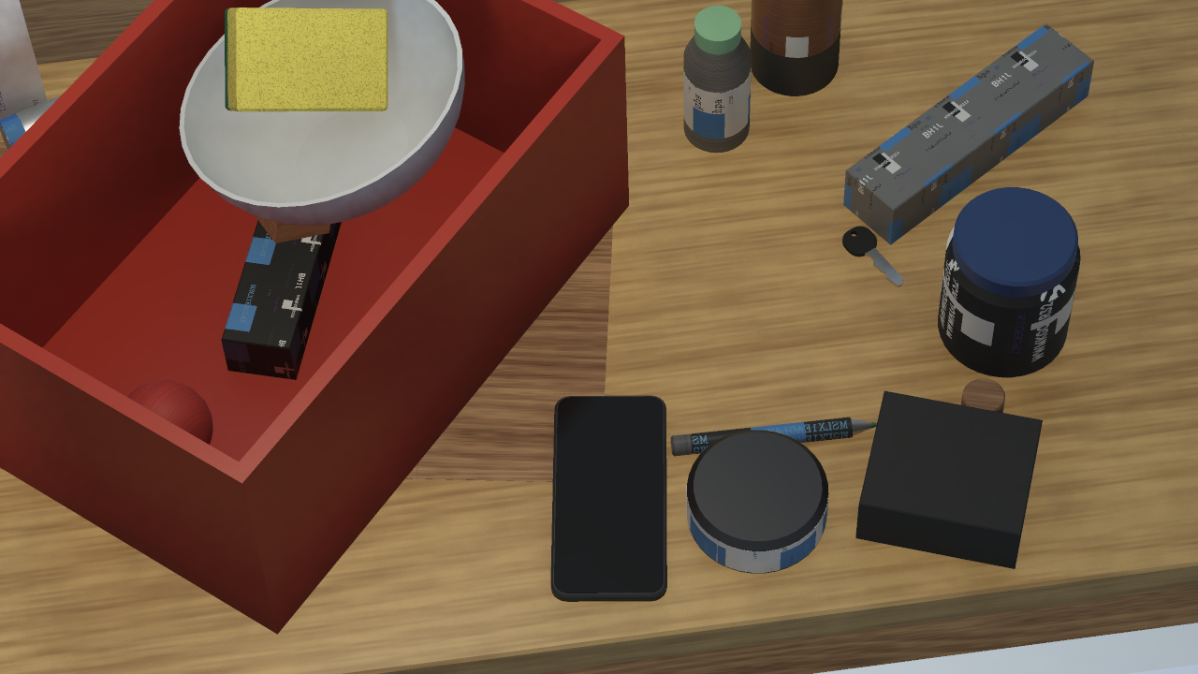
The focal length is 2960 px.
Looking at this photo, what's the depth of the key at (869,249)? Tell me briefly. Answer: The depth of the key at (869,249) is 1.9 meters.
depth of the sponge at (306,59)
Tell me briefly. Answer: Looking through the camera, the sponge at (306,59) is about 1.8 meters away.
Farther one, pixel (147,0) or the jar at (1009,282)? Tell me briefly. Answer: Between pixel (147,0) and the jar at (1009,282), the more distant from the lens is pixel (147,0).
